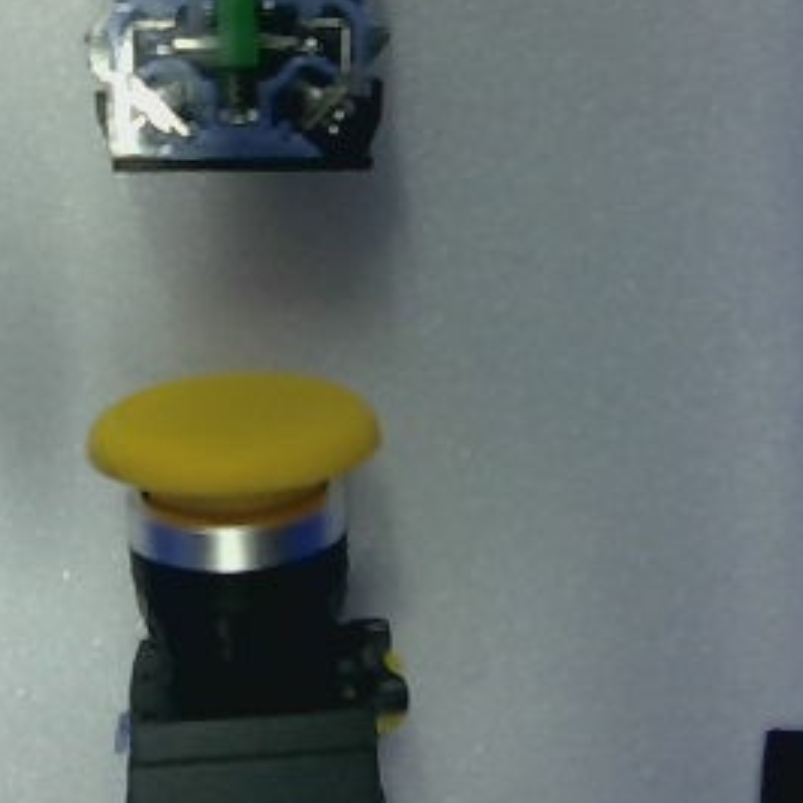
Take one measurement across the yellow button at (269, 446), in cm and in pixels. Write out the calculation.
Real size ≈ 3.7 cm
Edges: (89, 446), (375, 446)
Size in the image = 375 − 89 = 286 px
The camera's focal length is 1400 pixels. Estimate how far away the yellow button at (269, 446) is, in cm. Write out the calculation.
Distance from the camera = focal length × real size / size in the image = 1400 × 3.7 / 286 = 18.1 cm
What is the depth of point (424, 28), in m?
0.200
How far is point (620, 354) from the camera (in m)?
0.205
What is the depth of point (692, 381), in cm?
20.5
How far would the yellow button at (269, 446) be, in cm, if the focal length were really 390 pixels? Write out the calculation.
Distance from the camera = focal length × real size / size in the image = 390 × 3.7 / 286 = 5.0 cm
